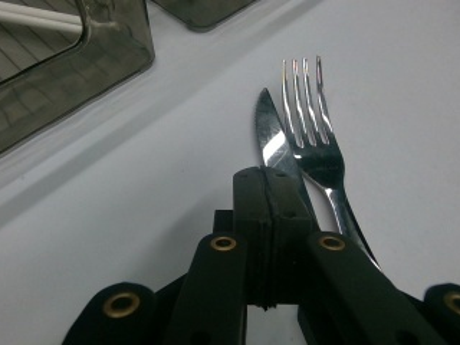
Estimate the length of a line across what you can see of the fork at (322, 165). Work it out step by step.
True size ~ 2.1 cm
Edge pixels: (302, 171), (343, 160)
Apparent size = sqrt((343 - 302)**2 + (171 - 160)**2) = 42 px
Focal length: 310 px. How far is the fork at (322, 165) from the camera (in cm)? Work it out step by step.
Distance from the camera = focal length * true size / apparent size = 310 * 2.1 / 42 = 15.5 cm
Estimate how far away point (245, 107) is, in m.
0.163
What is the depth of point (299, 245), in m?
0.074
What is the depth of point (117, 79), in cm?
16.1
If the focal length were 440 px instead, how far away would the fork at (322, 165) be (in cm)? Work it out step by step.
Distance from the camera = focal length * true size / apparent size = 440 * 2.1 / 42 = 22.0 cm
